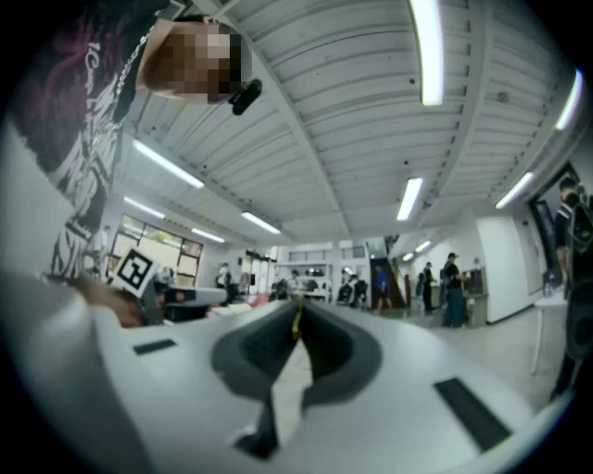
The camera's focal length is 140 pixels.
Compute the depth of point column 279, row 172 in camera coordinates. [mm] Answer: It's roughly 2210 mm from the lens.
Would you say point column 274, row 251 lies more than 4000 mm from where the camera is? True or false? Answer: True
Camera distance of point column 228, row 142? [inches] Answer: Somewhere near 64.0 in.
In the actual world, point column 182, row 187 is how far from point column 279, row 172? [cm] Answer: My estimate is 233.9 cm.
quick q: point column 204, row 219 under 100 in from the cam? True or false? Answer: False
